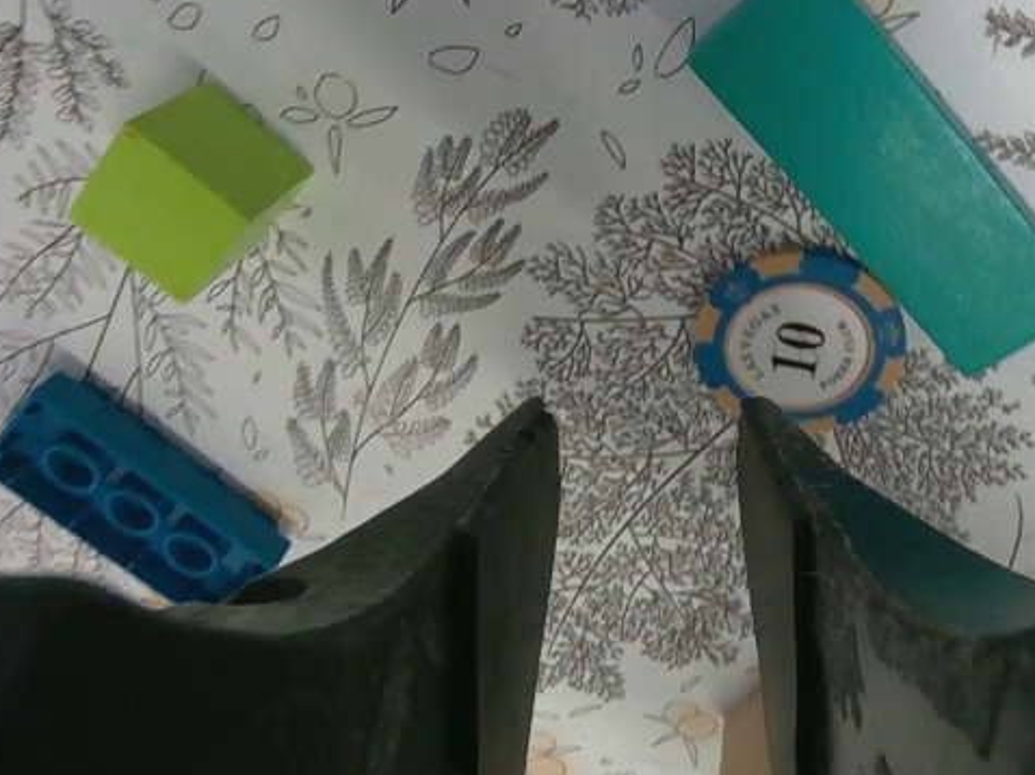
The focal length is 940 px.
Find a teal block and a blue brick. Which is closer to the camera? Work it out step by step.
Teal block: pixel (800, 61), depth ≈ 14.3 cm
Blue brick: pixel (92, 466), depth ≈ 20.4 cm
Depths: 14.3 < 20.4
Closer: teal block
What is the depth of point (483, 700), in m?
0.084
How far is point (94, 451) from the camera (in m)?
0.204
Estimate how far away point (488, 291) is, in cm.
18.4
